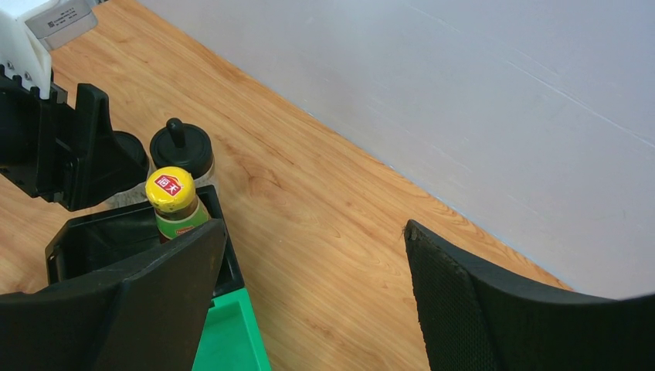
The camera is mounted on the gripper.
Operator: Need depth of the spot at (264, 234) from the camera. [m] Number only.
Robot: 0.436
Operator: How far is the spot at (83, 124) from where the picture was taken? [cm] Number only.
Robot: 24.3
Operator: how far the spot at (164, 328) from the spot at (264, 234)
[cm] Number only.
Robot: 34.2
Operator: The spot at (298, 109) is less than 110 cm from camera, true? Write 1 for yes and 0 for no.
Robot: 1
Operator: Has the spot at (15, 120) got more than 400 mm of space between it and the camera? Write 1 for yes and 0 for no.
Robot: 0
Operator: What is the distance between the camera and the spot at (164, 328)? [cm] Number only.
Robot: 9.7
